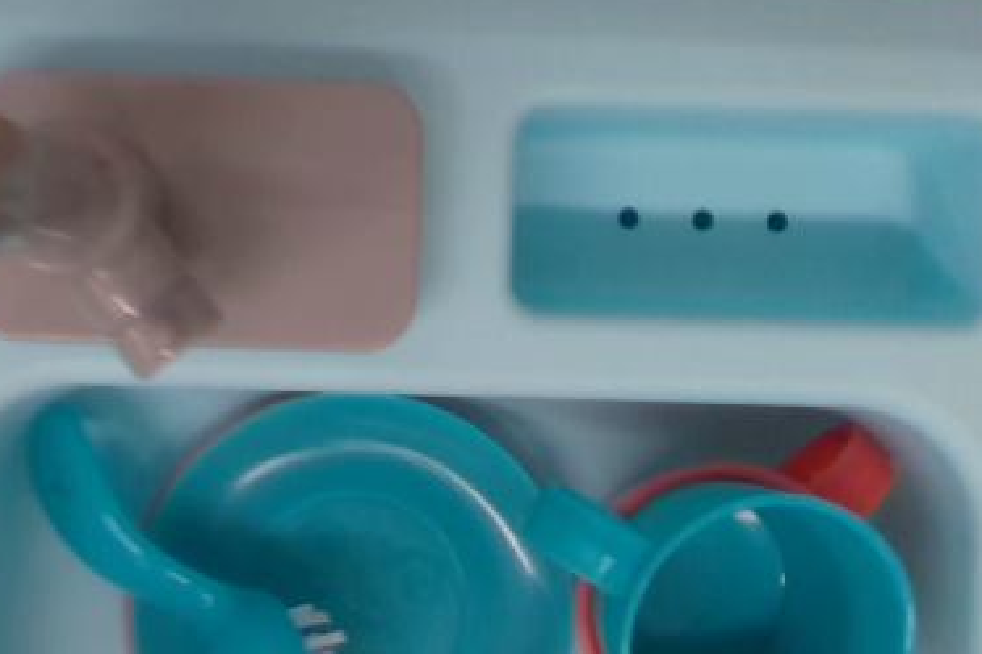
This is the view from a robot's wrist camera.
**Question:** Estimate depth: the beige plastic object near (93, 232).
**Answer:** About 242 mm

